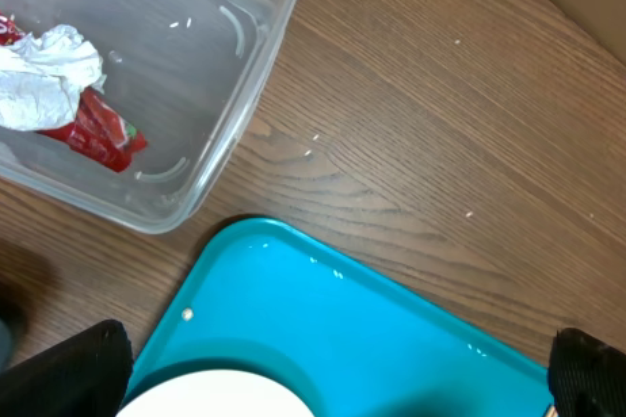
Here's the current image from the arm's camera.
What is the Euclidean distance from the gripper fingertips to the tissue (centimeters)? I estimate 27.6 cm.
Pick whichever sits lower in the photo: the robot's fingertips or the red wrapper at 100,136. The robot's fingertips are lower in the photo.
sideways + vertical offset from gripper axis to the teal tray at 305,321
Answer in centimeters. The in-plane displacement from the gripper axis to the teal tray at 305,321 amounts to 3.0 cm to the left and 19.1 cm down.
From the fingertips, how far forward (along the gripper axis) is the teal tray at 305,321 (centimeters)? 21.4 cm more.
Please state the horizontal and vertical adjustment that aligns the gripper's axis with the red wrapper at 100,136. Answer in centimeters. Move the gripper 16.3 cm to the left and 2.6 cm down.
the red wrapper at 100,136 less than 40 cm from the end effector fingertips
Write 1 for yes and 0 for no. 1
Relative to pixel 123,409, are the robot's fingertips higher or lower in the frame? The robot's fingertips are higher in the frame.
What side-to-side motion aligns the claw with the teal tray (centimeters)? 3.0 cm to the left.
